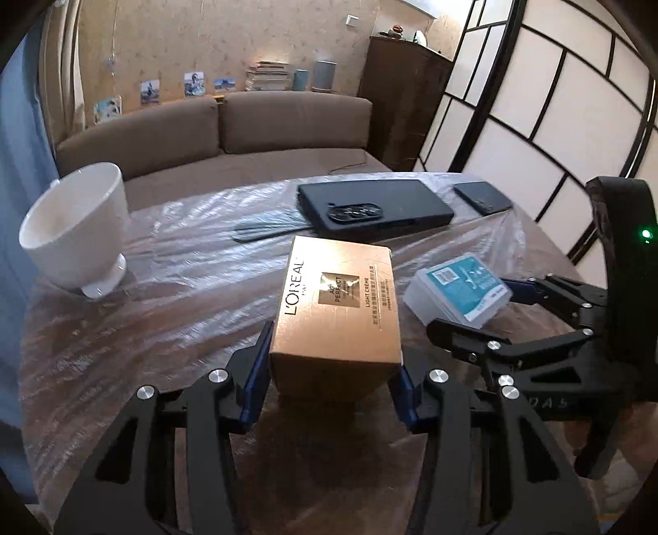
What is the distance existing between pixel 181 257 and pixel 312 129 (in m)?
1.413

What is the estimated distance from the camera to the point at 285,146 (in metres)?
1.318

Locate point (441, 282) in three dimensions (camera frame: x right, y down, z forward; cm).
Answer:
(7.5, 0.9, 15.2)

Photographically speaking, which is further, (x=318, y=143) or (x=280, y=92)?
(x=318, y=143)

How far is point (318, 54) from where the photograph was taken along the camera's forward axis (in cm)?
123.7

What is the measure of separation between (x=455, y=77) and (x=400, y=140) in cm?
62.6

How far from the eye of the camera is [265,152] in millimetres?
1285

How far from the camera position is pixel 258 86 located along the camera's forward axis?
3.853 feet

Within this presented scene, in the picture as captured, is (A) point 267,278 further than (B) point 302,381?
Yes

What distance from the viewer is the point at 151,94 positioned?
899 mm

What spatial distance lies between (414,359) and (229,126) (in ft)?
4.593

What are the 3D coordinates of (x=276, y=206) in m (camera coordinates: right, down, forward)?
(-0.044, -0.055, 0.217)

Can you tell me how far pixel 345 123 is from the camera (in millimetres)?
1388

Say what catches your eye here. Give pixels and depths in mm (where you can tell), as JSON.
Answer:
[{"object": "plastic-wrapped round tabletop", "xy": [172, 263], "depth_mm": 156}, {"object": "white footed bowl", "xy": [73, 226]}]

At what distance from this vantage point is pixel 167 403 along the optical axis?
6.2 cm

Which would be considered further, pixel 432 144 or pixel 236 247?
pixel 432 144

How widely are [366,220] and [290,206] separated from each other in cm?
7.0

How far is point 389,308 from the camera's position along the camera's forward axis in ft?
0.291
